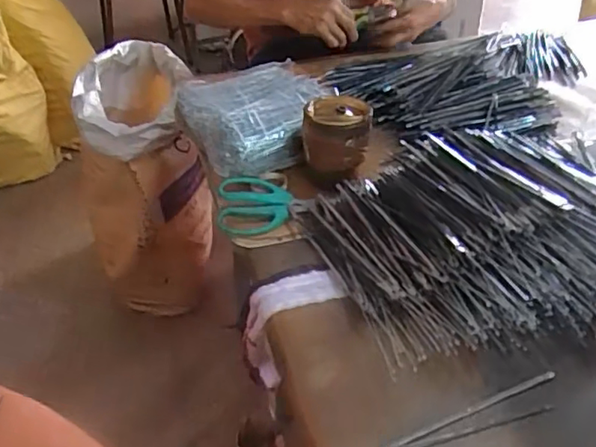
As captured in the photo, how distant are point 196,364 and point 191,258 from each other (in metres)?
0.24

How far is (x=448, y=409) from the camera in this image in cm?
52.5

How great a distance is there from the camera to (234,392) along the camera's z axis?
128.0 centimetres

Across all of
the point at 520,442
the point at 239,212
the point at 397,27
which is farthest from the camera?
the point at 397,27

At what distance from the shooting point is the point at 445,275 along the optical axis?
0.59m

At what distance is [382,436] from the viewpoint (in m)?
0.51

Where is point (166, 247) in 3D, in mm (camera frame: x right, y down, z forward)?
(-299, 53, 1296)

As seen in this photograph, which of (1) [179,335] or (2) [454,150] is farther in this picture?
(1) [179,335]

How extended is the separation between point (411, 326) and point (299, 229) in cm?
20.0

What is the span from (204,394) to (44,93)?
1.11m

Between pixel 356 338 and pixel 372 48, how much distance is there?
75.3 cm

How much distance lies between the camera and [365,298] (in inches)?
23.87

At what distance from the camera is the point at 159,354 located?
1.37 metres

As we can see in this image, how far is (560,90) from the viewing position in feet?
3.44

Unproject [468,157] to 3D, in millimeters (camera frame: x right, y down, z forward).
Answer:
(194, -77, 671)

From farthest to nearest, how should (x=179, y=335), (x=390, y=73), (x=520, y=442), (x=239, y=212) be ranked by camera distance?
(x=179, y=335)
(x=390, y=73)
(x=239, y=212)
(x=520, y=442)

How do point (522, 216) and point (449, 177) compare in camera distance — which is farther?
point (449, 177)

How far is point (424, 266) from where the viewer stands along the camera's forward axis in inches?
23.94

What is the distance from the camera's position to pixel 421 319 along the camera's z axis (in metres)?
0.58

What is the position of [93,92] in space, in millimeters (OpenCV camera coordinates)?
(-437, -279, 1188)

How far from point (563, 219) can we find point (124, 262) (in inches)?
39.82

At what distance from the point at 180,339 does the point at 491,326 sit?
36.83 inches

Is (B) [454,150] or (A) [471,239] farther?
(B) [454,150]
